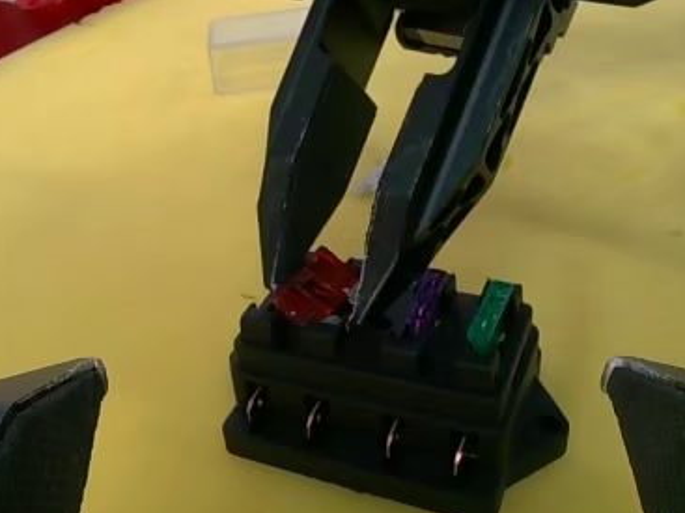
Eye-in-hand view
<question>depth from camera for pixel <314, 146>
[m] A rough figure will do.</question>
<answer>0.18</answer>
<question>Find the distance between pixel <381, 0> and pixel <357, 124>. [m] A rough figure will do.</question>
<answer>0.03</answer>
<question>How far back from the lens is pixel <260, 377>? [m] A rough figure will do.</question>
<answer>0.17</answer>
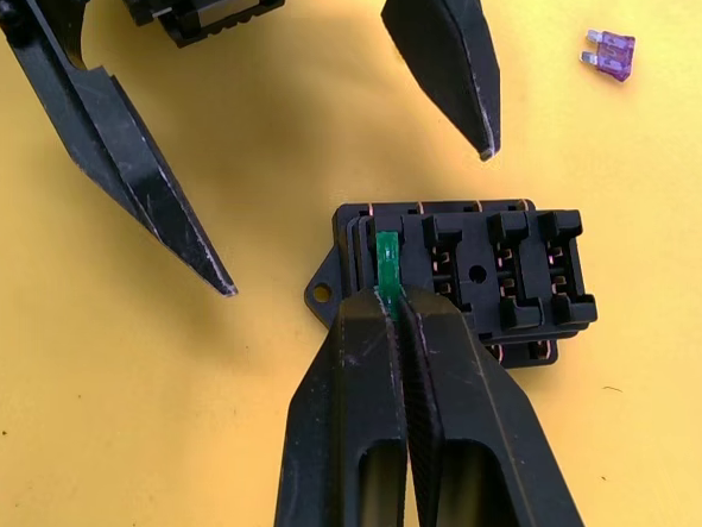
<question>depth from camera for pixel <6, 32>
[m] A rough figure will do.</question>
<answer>0.10</answer>
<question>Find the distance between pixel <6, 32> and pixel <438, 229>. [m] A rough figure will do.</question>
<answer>0.11</answer>
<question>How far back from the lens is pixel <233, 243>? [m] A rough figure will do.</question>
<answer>0.13</answer>
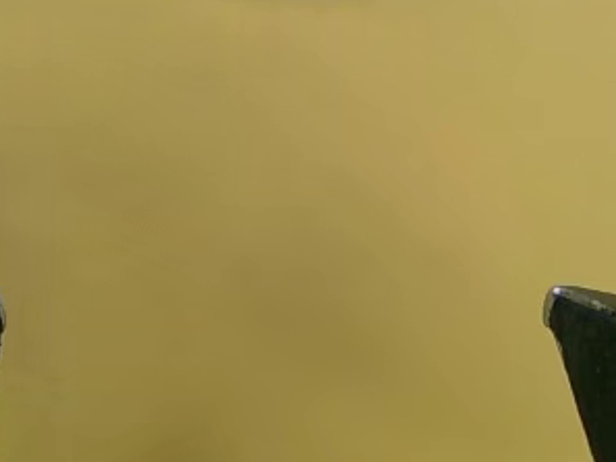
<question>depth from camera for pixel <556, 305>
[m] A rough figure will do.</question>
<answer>0.11</answer>
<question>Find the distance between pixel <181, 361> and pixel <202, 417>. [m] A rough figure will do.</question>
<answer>0.01</answer>
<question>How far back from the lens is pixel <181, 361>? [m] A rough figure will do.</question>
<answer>0.13</answer>
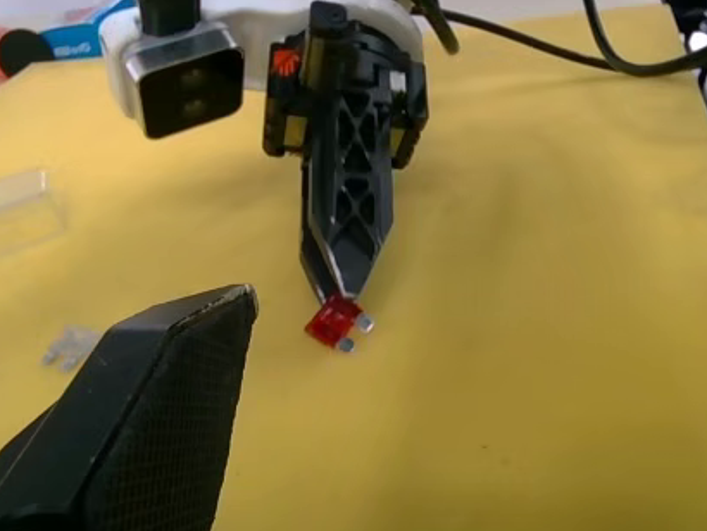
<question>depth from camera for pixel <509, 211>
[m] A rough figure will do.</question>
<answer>0.28</answer>
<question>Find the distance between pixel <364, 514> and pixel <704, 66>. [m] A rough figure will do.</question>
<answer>0.30</answer>
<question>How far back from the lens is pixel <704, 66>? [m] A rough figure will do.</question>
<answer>0.34</answer>
